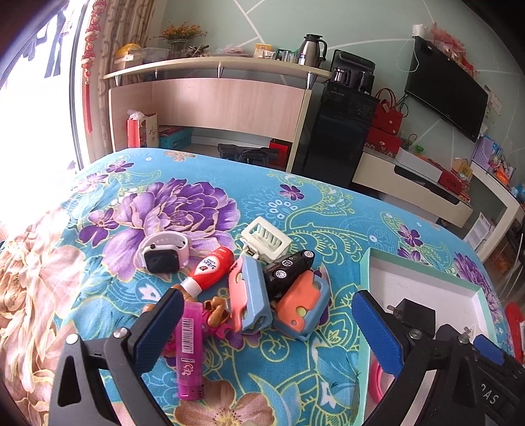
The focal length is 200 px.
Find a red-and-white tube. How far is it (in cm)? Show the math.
Position in the image: (214, 266)
Edges: (200, 261), (217, 281)
Apparent span = √((217 - 200)² + (281 - 261)²) = 26 px
Actual span ≈ 2.5 cm
Distance from the camera = focal length · actual span / apparent span = 200 · 2.5 / 26 = 19.2 cm
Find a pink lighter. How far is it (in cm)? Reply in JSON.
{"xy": [188, 330], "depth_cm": 12.1}
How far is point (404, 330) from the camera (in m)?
0.065
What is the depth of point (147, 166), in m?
0.348
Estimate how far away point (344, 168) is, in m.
1.182
